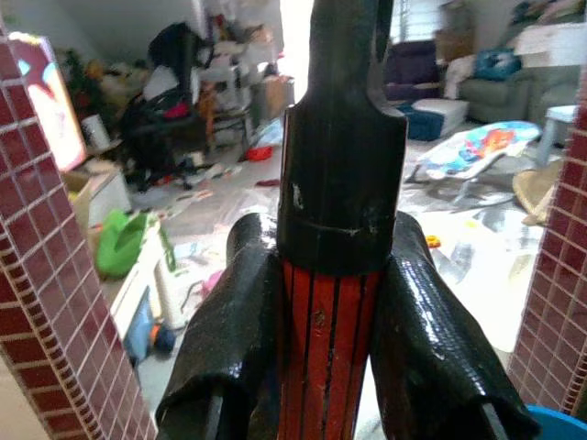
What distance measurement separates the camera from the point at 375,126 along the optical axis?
0.200 ft

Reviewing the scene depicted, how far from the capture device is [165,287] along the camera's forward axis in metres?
1.20

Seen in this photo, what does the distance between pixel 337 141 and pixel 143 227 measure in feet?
3.55

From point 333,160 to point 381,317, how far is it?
0.101 feet

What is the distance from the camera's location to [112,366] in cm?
66.6

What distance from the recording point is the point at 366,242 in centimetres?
6.8

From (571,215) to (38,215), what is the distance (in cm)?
86.8

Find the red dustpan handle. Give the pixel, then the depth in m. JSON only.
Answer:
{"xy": [329, 358], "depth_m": 0.076}

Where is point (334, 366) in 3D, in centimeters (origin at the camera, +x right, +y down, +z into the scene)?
(0.8, 3.1, 7.7)

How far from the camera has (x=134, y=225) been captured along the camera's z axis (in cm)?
106.7

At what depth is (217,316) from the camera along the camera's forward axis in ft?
0.22

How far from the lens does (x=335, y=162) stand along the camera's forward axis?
0.206 feet

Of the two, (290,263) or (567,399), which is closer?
(290,263)

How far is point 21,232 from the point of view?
1.534 ft

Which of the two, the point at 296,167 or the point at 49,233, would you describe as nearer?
the point at 296,167

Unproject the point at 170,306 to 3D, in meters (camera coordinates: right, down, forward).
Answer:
(-0.405, 0.294, 1.230)

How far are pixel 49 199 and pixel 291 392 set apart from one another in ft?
1.88

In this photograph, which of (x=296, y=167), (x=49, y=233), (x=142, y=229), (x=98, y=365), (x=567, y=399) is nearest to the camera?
(x=296, y=167)
